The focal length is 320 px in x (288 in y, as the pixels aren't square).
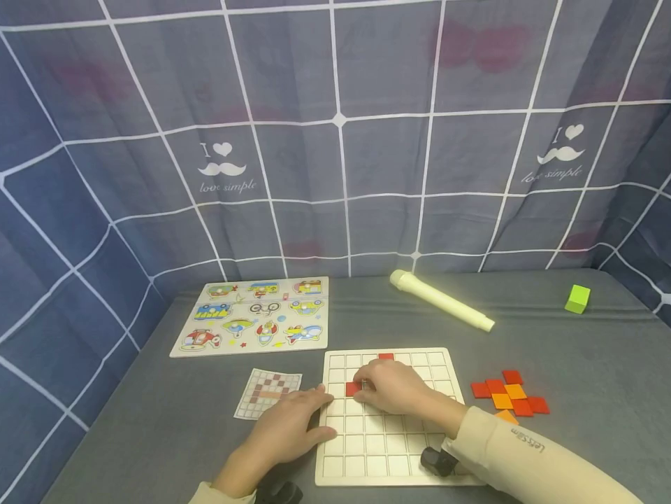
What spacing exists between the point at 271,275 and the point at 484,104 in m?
0.590

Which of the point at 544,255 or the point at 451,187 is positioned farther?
the point at 544,255

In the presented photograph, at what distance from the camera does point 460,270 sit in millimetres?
749

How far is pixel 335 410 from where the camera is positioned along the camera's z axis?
1.642 ft

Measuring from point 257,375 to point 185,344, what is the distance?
0.580 feet

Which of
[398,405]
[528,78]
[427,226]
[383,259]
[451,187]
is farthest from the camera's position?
[383,259]

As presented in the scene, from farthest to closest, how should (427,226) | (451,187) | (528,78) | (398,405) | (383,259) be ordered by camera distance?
1. (383,259)
2. (427,226)
3. (451,187)
4. (528,78)
5. (398,405)

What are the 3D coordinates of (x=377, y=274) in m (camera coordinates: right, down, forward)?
(0.103, 0.062, 0.782)

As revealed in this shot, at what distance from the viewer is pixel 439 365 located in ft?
1.802

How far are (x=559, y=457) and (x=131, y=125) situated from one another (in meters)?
0.755

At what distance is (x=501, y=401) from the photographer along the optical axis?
0.487 m

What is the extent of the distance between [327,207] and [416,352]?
35.4 cm

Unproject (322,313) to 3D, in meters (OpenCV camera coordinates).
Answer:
(-0.026, 0.144, 0.679)

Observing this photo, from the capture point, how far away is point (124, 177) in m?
0.604

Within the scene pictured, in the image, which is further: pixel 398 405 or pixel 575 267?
pixel 575 267

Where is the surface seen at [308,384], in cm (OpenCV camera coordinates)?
(-4.5, 24.7, 54.2)

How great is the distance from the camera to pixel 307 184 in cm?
62.1

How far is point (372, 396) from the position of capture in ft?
1.540

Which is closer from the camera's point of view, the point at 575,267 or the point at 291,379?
the point at 291,379

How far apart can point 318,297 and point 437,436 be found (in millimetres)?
371

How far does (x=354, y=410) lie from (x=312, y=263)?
37.8cm

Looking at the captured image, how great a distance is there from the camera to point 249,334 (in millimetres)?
646

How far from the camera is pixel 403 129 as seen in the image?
55.7cm
